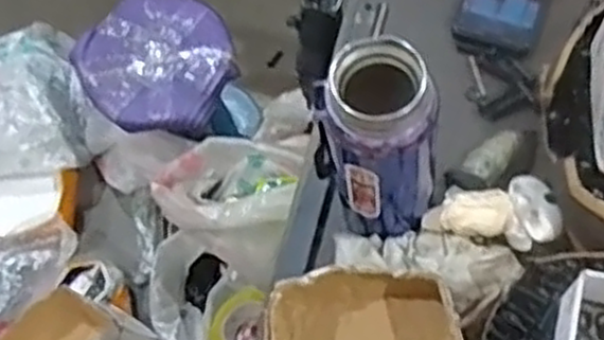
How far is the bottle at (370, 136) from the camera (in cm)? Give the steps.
Edges: (382, 35), (382, 236)
Real span ≈ 14.7 cm
Apparent span = 236 − 35 = 201 px
Focal length ≈ 810 px
Depth = focal length × real span / apparent span = 810 × 14.7 / 201 = 59.2 cm
